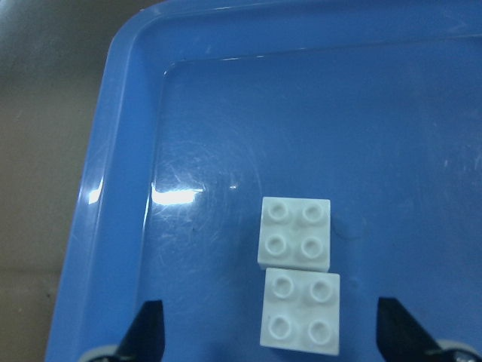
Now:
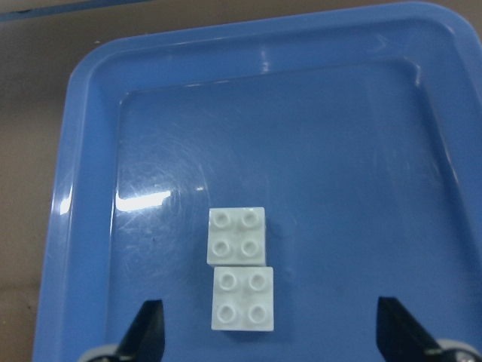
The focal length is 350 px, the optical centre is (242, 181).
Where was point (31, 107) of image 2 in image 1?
[68, 76]
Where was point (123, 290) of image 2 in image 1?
[155, 286]
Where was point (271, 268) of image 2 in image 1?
[337, 276]
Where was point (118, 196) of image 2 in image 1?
[156, 177]
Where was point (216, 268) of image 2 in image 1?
[268, 269]
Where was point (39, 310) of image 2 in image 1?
[58, 301]
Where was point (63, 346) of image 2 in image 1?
[82, 347]
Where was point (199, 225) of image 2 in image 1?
[247, 217]
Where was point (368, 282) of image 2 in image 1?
[458, 303]
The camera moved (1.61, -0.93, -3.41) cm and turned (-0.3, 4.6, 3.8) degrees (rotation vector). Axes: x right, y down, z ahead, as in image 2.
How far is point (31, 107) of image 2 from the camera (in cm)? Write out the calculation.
Same point in image 1: (68, 76)
Lens distortion: small
With the camera's turn undone = (68, 76) rotated by (0.3, -4.6, -3.8) degrees = (24, 82)
Disparity in y = 82 - 107 = -25 px
Pixels from centre = 82 - 181 = -99 px
Depth = (focal length * move down - pixels from centre * move ahead) / disparity = (350 * (-0.93) - (-99) * (-3.41)) / (-25) = (-325.5 - 337.59) / (-25) = -663.09 / (-25) = 26.5 cm
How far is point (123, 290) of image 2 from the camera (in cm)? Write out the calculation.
Same point in image 1: (155, 286)
Lens distortion: small
With the camera's turn undone = (155, 286) rotated by (0.3, -4.6, -3.8) degrees = (132, 293)
Disparity in x = 132 - 123 = 9 px, too small to triangulate
Depth ~ 21.0 cm
